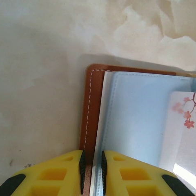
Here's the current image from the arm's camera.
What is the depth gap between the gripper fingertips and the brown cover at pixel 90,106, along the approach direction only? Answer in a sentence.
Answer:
Depth-wise, along the approach, the brown cover at pixel 90,106 lies in front of the fingers by 9 millimetres.
